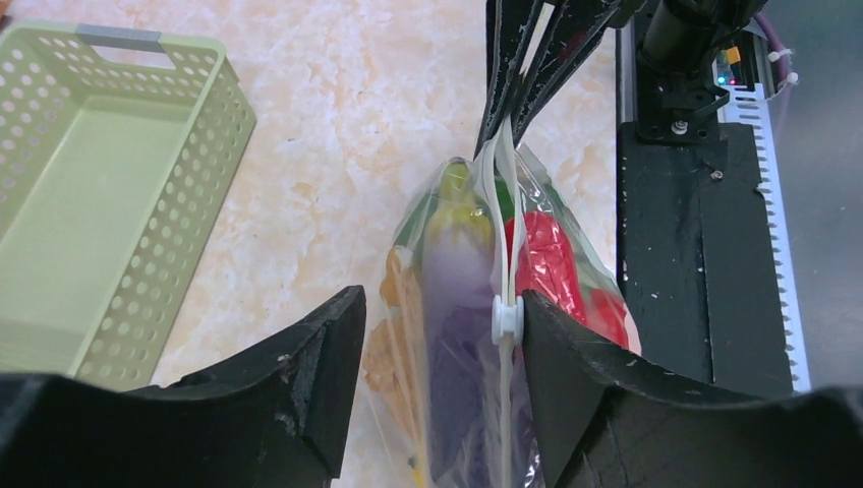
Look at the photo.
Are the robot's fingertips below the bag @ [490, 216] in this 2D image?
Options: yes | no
yes

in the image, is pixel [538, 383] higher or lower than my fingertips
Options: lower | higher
lower

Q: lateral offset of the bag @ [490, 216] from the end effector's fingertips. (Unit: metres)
Right 0.019 metres

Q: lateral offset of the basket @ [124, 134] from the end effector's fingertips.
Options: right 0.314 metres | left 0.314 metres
left 0.314 metres

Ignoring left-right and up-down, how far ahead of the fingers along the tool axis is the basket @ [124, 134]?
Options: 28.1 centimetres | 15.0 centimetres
28.1 centimetres

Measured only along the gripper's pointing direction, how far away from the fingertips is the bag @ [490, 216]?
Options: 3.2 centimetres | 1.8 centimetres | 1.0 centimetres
3.2 centimetres

